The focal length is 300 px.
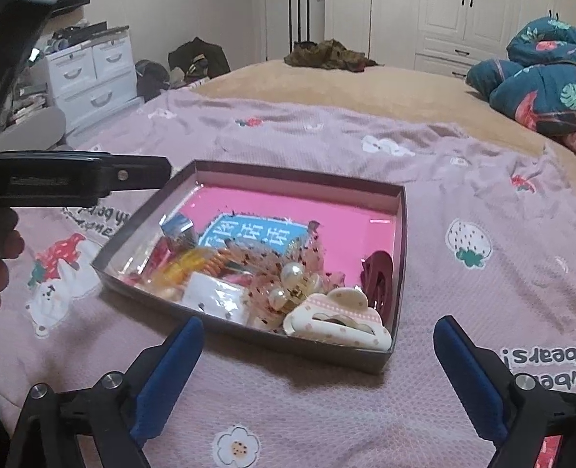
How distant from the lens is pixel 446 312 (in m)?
0.239

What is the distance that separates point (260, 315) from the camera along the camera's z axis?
234mm

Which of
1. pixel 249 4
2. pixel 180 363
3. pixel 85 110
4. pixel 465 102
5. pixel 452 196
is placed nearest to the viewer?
pixel 180 363

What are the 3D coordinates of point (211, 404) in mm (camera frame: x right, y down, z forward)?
(-61, 129, 196)

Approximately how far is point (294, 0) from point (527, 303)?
344.5 cm

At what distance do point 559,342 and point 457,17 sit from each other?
2.572 metres

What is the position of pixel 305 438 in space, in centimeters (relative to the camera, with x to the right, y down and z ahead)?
(0.8, 14.2, 17.3)

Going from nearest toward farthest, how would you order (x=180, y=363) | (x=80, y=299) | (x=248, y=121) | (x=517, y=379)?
(x=517, y=379), (x=180, y=363), (x=80, y=299), (x=248, y=121)

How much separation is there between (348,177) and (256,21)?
3398 millimetres

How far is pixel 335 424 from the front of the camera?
0.180m

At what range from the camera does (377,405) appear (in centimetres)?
18.7

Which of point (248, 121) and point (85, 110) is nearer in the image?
point (248, 121)

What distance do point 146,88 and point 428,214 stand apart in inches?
68.77

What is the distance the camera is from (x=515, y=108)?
74.4 cm

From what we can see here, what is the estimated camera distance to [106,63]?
1.164 meters

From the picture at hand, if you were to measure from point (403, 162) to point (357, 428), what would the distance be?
396 mm

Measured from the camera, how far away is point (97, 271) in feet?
0.864

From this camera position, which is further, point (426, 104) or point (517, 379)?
point (426, 104)

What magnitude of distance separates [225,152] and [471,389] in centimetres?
49.4

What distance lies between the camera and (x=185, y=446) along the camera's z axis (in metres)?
0.167

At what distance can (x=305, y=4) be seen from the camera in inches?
97.85

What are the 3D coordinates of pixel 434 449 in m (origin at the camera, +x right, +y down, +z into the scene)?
(0.097, 0.151, 0.148)
